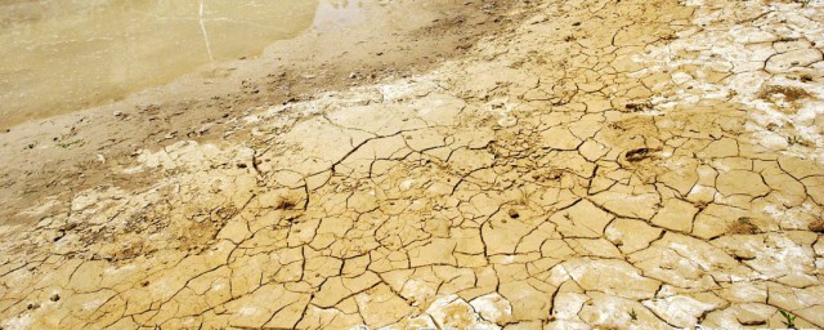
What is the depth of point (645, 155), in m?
2.861
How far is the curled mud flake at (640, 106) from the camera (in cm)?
324.8
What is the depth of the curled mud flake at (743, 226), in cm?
225.8
